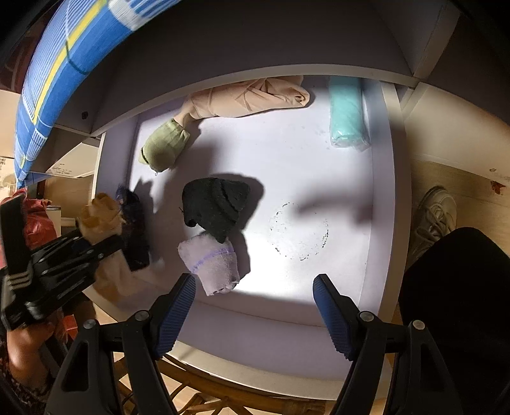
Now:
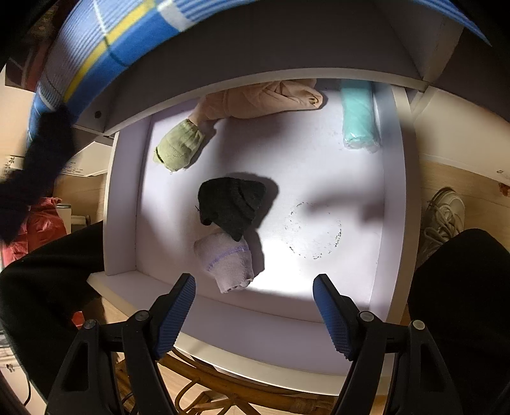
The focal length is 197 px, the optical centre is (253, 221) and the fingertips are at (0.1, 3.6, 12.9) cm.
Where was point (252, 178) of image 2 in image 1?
[237, 179]
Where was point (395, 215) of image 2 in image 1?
[384, 215]
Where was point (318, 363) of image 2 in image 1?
[308, 367]
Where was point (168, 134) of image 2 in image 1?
[153, 134]
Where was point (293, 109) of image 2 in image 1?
[279, 107]
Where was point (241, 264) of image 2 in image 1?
[226, 266]
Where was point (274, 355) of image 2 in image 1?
[262, 359]
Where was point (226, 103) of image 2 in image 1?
[211, 102]
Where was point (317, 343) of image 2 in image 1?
[307, 347]
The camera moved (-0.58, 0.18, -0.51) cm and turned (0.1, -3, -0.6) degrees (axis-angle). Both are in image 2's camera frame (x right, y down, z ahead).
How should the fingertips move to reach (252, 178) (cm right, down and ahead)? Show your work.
Match in image 1: (237, 179)
Lens distortion: small
Without the rotation = (237, 179) rotated by (-0.1, 3, 0.6) degrees = (248, 179)
Shift in x = 248 - 252 = -4 px, too small to triangulate
Estimated depth ≈ 25.8 cm
Right of the camera = (x - centre x) × depth / focal length = (252 - 253) × 25.8 / 197 = -0.1 cm
Down from the camera = (y - centre y) × depth / focal length = (178 - 221) × 25.8 / 197 = -5.6 cm
Offset = (right, down, depth) - fingertips = (-0.1, -5.6, 25.8) - (0.1, 3.6, 12.9) = (-0.2, -9.2, 12.9) cm
Would the fingertips close on that exact spot? no
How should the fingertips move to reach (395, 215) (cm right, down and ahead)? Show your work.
Match in image 1: (384, 215)
Lens distortion: too large to triangulate
Estimated depth ≈ 15.6 cm
Right of the camera ≈ 13.8 cm
Down from the camera ≈ -0.6 cm
Offset = (right, down, depth) - fingertips = (13.8, -0.6, 15.6) - (0.1, 3.6, 12.9) = (13.7, -4.2, 2.7) cm
Would the fingertips close on that exact spot? no
